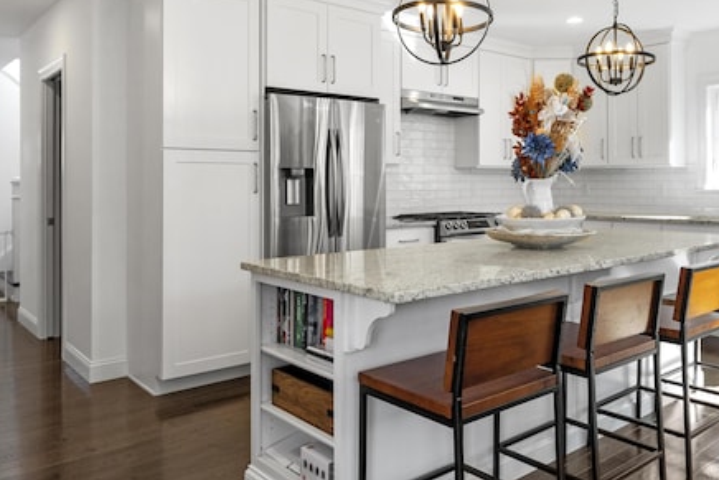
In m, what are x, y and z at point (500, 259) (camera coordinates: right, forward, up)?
(0.57, 2.58, -0.08)

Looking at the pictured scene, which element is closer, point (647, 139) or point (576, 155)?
point (576, 155)

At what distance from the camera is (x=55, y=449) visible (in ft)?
10.6

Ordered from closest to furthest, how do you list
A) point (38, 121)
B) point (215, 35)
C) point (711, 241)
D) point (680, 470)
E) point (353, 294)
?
point (353, 294) → point (680, 470) → point (711, 241) → point (215, 35) → point (38, 121)

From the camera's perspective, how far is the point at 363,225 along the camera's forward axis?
176 inches

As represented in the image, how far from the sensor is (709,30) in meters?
5.31

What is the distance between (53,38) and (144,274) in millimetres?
2149

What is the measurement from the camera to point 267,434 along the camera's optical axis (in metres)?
2.64

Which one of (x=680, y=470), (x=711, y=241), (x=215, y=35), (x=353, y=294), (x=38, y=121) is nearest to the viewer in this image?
(x=353, y=294)

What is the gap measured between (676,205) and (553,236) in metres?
3.65

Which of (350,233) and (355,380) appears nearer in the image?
(355,380)

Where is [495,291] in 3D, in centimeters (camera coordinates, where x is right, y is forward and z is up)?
(56, 266, -21)

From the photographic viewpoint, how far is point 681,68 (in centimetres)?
548

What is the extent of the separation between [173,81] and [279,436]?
2.18 m

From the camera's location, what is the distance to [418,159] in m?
5.80

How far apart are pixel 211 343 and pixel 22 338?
229 centimetres

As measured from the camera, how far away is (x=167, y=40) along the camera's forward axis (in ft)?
12.4

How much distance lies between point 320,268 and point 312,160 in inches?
74.6

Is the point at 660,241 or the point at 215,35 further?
the point at 215,35

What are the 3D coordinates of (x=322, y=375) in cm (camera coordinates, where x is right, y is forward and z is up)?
(-12, 226, -46)

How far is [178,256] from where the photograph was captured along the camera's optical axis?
3.91m

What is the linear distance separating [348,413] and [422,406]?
36cm

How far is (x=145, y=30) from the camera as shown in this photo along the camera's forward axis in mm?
3984
